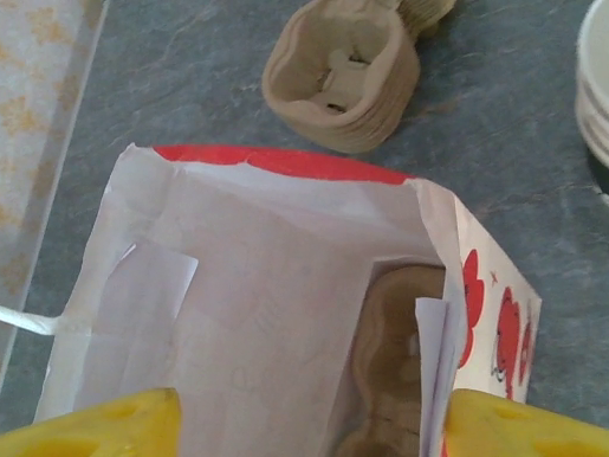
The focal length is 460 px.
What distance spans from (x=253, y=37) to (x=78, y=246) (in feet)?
1.08

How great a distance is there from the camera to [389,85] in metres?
0.33

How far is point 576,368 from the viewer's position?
11.87 inches

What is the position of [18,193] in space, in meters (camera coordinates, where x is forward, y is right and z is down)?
(0.670, -0.412, -0.050)

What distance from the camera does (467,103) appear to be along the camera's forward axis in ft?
1.26

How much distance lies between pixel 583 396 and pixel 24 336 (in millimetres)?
612

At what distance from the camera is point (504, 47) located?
38.0cm

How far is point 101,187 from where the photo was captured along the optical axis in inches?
22.85

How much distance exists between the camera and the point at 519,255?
335 millimetres

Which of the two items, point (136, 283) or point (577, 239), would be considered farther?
point (577, 239)

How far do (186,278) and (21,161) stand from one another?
61.6 centimetres

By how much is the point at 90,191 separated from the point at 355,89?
0.38m

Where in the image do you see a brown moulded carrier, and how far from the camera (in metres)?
[386, 431], 0.315 metres

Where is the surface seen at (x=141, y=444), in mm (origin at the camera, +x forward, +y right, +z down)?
(73, -26, 35)

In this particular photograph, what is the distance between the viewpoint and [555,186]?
0.34 meters

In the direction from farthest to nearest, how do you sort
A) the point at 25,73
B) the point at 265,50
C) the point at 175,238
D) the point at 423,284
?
the point at 25,73 > the point at 265,50 > the point at 423,284 > the point at 175,238

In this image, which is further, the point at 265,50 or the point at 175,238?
the point at 265,50

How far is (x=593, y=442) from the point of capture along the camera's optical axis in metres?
0.07
